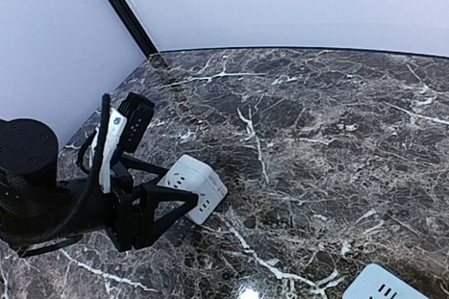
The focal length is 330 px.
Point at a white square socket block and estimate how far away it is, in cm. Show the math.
Location: (189, 174)
Edge pixels: (171, 167), (215, 207)
Size in pixels = √((215 − 171)² + (207 − 167)²) = 59 px
True size ≈ 7.2 cm
Depth = focal length × true size / size in pixels = 330 × 7.2 / 59 = 40.3 cm
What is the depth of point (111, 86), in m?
0.840
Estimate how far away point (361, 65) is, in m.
0.479
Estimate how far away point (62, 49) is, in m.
0.699
